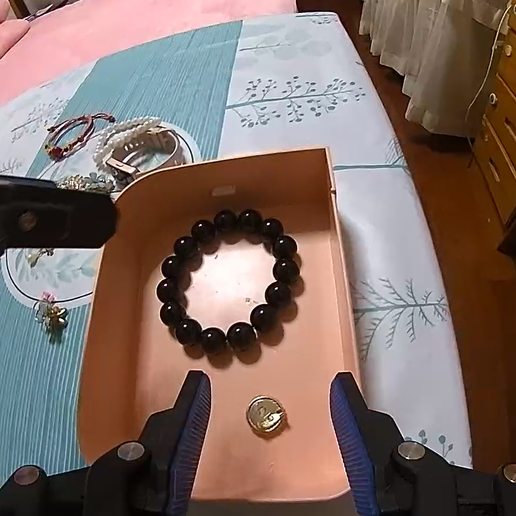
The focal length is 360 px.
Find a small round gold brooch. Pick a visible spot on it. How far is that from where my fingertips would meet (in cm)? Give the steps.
Where the fingertips would meet: at (272, 395), depth ≈ 12.9 cm
Small round gold brooch: at (266, 416), depth ≈ 17.5 cm
Forward = object depth - fingertip depth = 17.5 - 12.9 = 4.6 cm
Right of the fingertips ≈ -0.3 cm
Down from the fingertips ≈ 2.4 cm
Distance = √(forward² + right² + down²) = √(4.6² + (-0.3)² + 2.4²) = 5.2 cm
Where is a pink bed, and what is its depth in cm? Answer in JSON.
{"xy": [148, 9], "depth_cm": 86.5}
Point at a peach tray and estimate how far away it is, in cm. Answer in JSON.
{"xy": [342, 268], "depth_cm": 16.4}
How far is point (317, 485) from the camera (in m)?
0.160
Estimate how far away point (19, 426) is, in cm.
19.5
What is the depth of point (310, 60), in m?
0.325
